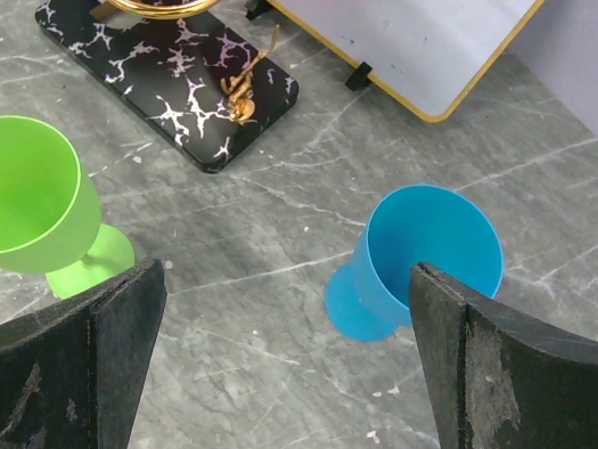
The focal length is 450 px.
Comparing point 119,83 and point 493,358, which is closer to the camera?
point 493,358

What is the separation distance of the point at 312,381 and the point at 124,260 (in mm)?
194

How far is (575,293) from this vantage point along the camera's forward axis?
1.455 ft

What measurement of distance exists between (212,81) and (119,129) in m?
0.10

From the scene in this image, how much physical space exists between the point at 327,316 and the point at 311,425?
0.299 feet

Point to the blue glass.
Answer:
(432, 247)

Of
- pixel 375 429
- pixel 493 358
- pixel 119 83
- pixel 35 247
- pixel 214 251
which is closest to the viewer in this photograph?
pixel 493 358

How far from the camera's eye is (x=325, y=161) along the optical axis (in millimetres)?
461

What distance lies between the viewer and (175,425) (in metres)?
0.36

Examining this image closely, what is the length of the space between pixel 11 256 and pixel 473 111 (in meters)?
0.47

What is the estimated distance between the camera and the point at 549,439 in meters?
0.07

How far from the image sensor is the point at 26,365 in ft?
0.24

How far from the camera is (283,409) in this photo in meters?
0.37

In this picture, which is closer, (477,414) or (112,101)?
(477,414)

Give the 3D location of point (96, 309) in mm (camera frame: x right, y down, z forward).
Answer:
(-44, 18, 98)

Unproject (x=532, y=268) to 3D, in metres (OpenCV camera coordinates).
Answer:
(0.236, 0.044, 0.448)

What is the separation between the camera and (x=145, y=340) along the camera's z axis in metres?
0.13

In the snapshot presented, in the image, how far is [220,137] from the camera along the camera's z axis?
0.43 m
